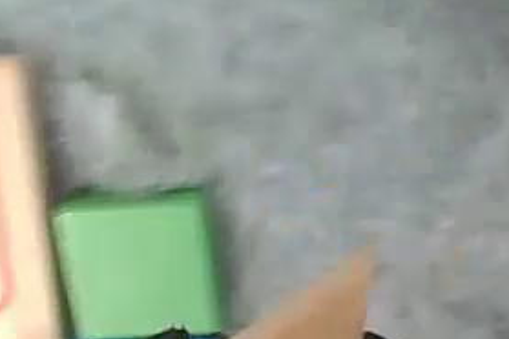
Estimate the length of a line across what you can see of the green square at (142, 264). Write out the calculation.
Physical size ≈ 3.9 cm
Edge pixels: (59, 268), (216, 261)
Apparent size = √((216 - 59)² + (268 - 261)²) = 157 px
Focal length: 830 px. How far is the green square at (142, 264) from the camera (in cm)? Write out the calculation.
Distance from the camera = focal length · physical size / apparent size = 830 · 3.9 / 157 = 20.6 cm
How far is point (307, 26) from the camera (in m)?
0.193
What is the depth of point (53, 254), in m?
0.207
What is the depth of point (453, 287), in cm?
21.4
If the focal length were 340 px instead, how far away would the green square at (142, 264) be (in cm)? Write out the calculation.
Distance from the camera = focal length · physical size / apparent size = 340 · 3.9 / 157 = 8.4 cm
